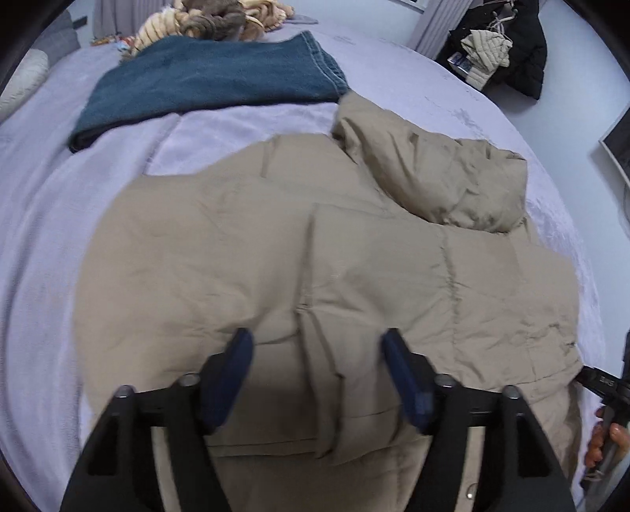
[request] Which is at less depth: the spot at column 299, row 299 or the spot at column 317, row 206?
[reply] The spot at column 299, row 299.
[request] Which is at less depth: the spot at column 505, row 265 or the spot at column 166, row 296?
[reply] The spot at column 166, row 296.
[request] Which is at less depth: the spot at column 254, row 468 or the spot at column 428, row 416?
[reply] The spot at column 428, row 416.
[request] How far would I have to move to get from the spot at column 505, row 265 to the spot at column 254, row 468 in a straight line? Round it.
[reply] 25 cm.
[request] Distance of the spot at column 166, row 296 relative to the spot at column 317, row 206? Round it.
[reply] 11 cm.
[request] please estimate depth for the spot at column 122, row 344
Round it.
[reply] 10 cm.
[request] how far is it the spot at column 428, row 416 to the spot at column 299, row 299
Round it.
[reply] 9 cm.
